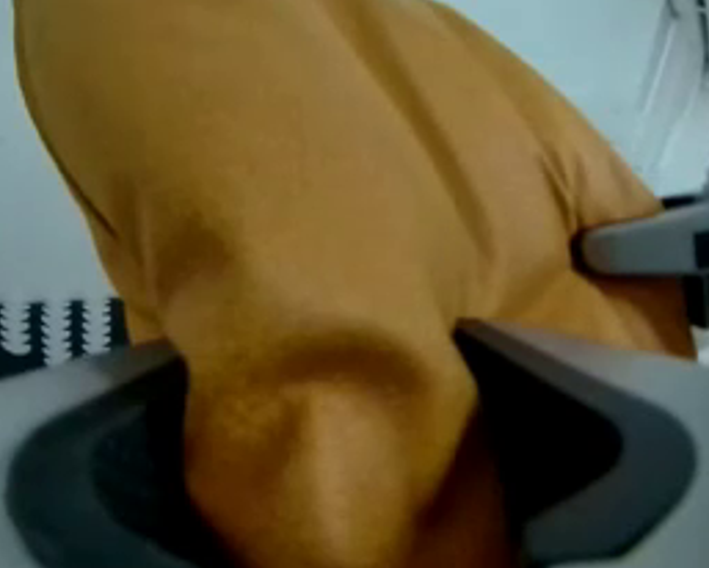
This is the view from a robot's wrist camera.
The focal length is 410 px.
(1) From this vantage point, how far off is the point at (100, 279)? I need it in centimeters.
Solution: about 81.2 cm
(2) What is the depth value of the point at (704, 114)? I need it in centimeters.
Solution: about 491.8 cm
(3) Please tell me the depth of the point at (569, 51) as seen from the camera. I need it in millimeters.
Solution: about 1472 mm
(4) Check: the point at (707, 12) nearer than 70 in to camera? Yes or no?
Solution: no
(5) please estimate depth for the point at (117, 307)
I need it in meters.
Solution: about 0.833 m
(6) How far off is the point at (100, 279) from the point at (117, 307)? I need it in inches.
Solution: about 2.6 in
